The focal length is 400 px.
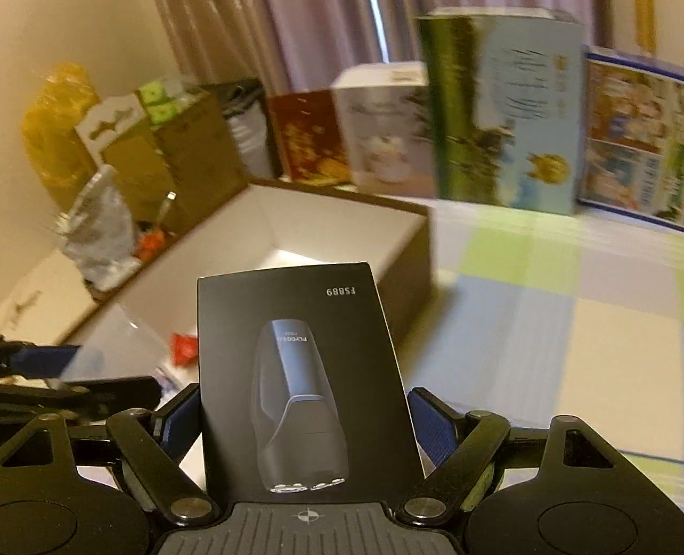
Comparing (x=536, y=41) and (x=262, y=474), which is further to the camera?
(x=536, y=41)

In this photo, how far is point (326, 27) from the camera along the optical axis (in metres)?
1.31

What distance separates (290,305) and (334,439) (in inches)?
2.01

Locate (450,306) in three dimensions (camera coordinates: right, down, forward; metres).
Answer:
(0.118, 0.031, 0.421)

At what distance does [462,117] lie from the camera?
0.47 m

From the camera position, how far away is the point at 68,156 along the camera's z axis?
46.10 inches

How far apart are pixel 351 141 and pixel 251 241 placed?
20.9cm

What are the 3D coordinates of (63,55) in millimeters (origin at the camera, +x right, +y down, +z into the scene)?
(-1128, -959, 1163)

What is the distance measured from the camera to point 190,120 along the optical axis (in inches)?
45.28

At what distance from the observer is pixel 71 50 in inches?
46.68

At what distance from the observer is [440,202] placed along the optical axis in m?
0.57

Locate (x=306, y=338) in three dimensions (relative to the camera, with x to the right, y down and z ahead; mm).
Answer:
(-12, 20, 133)

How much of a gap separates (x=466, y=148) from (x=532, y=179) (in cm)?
9.9

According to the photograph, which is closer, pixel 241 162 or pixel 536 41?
pixel 536 41

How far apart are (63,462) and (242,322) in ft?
0.28

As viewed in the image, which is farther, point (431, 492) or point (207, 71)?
point (207, 71)

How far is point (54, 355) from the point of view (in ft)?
0.53

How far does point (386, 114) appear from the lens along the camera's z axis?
0.51 m

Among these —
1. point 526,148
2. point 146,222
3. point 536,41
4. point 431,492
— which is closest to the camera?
point 431,492

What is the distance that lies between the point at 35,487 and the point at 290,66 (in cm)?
166.5

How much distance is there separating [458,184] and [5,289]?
1.66 metres

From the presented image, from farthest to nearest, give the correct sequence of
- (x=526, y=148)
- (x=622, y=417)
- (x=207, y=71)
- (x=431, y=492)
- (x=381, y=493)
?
(x=207, y=71) > (x=526, y=148) > (x=622, y=417) > (x=381, y=493) > (x=431, y=492)

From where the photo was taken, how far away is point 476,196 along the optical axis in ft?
1.77
